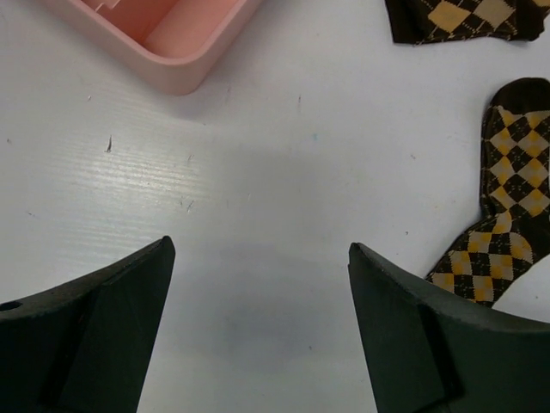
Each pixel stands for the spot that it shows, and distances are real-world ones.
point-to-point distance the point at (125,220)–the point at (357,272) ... 7.9 in
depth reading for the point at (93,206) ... 10.4 in
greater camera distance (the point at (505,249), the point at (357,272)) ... The point at (505,249)
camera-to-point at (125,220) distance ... 10.6 in
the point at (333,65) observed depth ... 12.4 in
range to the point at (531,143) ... 14.0 in
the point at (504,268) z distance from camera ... 13.3 in
